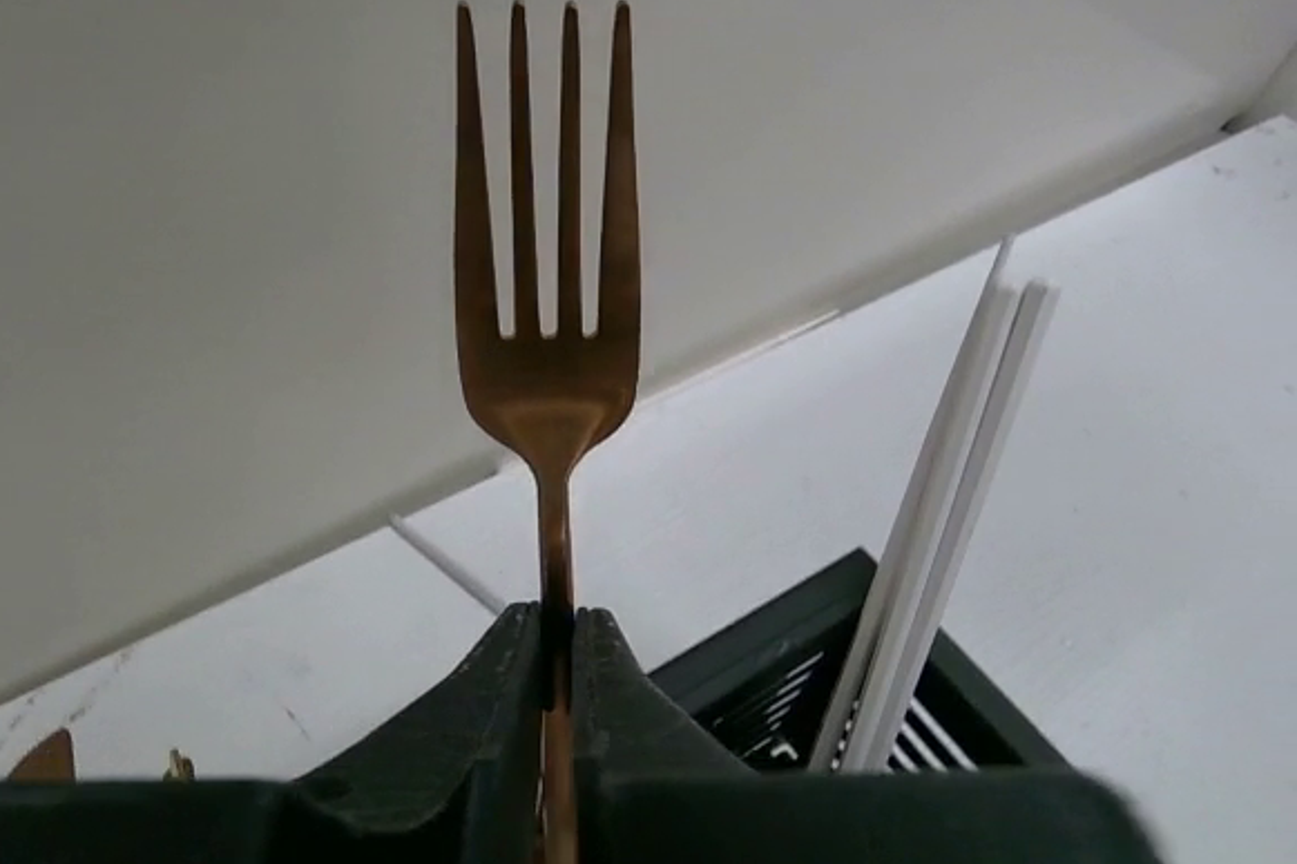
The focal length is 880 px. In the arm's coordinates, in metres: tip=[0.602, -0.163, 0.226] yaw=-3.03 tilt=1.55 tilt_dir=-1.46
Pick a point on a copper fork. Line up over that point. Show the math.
Copper fork: at (550, 385)
Where the gripper would land: (554, 625)
Error right in the image ≈ -0.002 m
Error up in the image ≈ 0.017 m
Image right, in the arm's axes = (cos(yaw), sin(yaw)) = (cos(-3.03), sin(-3.03)) = (-0.994, -0.111)
Image up, in the arm's axes = (-sin(yaw), cos(yaw)) = (0.111, -0.994)
Move = error right × image right + error up × image up = -0.002 × (-0.994, -0.111) + 0.017 × (0.111, -0.994) = (0.004, -0.017) m
New position = tip + move = (0.602, -0.163) + (0.004, -0.017) = (0.606, -0.180) m
Distance to move = √(0.004² + (-0.017)²) = 0.017 m
Already lined up (within 0.02 m)? 0.017 < 0.02, so yes
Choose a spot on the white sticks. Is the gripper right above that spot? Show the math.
White sticks: at (940, 496)
Where the gripper would land: (554, 625)
Error right in the image ≈ 0.094 m
Error up in the image ≈ 0.060 m
Image right, in the arm's axes = (cos(yaw), sin(yaw)) = (cos(-3.03), sin(-3.03)) = (-0.994, -0.111)
Image up, in the arm's axes = (-sin(yaw), cos(yaw)) = (0.111, -0.994)
Move = error right × image right + error up × image up = 0.094 × (-0.994, -0.111) + 0.060 × (0.111, -0.994) = (-0.087, -0.070) m
New position = tip + move = (0.602, -0.163) + (-0.087, -0.070) = (0.515, -0.233) m
Distance to move = √((-0.087)² + (-0.070)²) = 0.112 m
Lined up (within 0.02 m)? 0.112 ≥ 0.02, so no
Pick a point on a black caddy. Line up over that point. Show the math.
Black caddy: at (762, 653)
Where the gripper would land: (554, 625)
Error right in the image ≈ 0.054 m
Error up in the image ≈ 0.036 m, after correcting for the viewing angle (in raw pixels, the point is below the landing spot)
Image right, in the arm's axes = (cos(yaw), sin(yaw)) = (cos(-3.03), sin(-3.03)) = (-0.994, -0.111)
Image up, in the arm's axes = (-sin(yaw), cos(yaw)) = (0.111, -0.994)
Move = error right × image right + error up × image up = 0.054 × (-0.994, -0.111) + 0.036 × (0.111, -0.994) = (-0.050, -0.042) m
New position = tip + move = (0.602, -0.163) + (-0.050, -0.042) = (0.552, -0.205) m
Distance to move = √((-0.050)² + (-0.042)²) = 0.065 m
Already lined up (within 0.02 m)? 0.065 ≥ 0.02, so no
